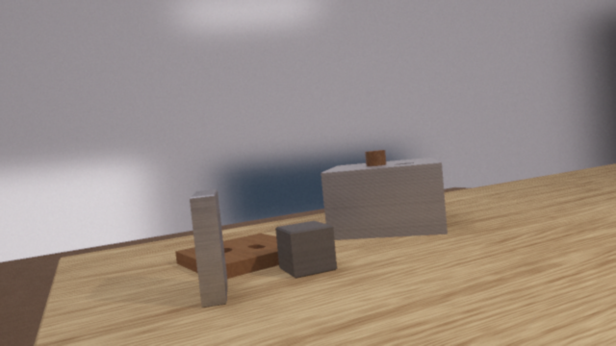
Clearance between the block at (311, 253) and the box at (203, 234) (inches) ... 1.9
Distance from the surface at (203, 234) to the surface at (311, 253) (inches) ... 3.7
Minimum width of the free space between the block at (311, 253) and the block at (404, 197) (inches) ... 3.4
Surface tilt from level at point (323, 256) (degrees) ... 90
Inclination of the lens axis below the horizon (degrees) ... 3
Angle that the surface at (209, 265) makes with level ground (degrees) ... 90
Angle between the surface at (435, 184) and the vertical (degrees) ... 0
